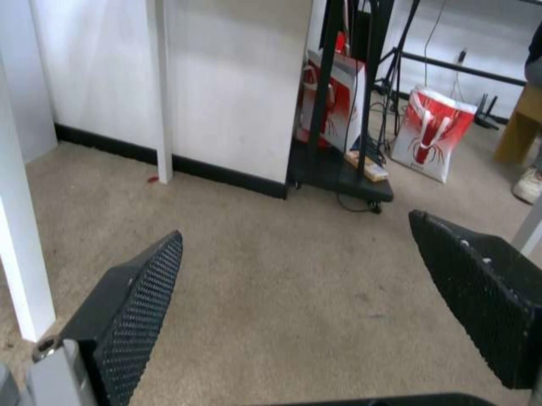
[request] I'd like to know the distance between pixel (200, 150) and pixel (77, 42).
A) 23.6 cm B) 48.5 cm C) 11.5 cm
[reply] B)
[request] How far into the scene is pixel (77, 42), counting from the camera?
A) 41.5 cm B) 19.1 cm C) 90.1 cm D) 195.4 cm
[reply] C)
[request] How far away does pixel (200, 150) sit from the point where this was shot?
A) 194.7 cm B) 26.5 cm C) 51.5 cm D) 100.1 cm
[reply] D)
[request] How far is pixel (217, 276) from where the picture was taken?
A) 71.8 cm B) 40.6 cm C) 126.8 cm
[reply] A)
